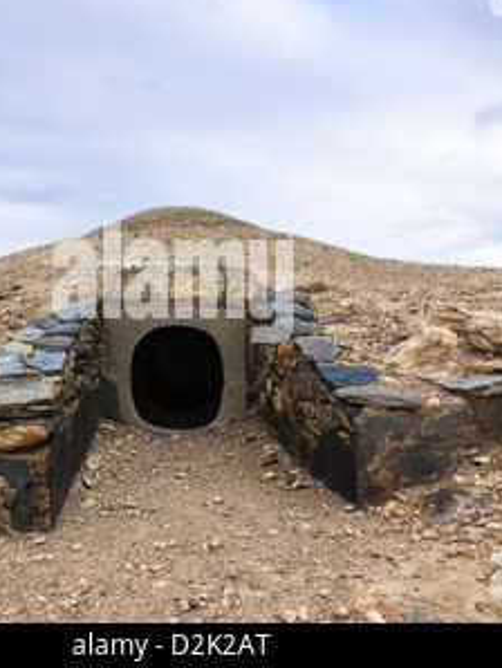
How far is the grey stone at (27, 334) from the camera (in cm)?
584.0
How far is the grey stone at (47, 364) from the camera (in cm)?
502.7
